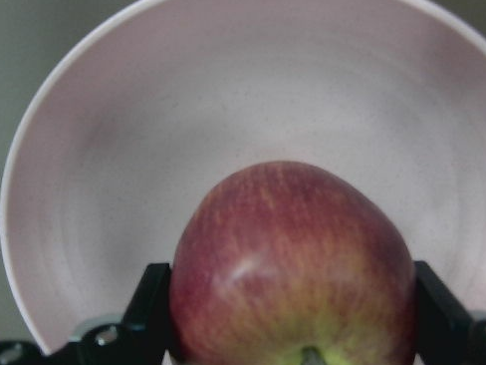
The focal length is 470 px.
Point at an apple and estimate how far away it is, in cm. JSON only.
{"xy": [291, 293], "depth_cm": 10.7}
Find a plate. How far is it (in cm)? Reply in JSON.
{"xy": [336, 71], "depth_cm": 15.7}
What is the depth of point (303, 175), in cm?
13.5
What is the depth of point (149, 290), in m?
0.129
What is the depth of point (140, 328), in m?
0.113
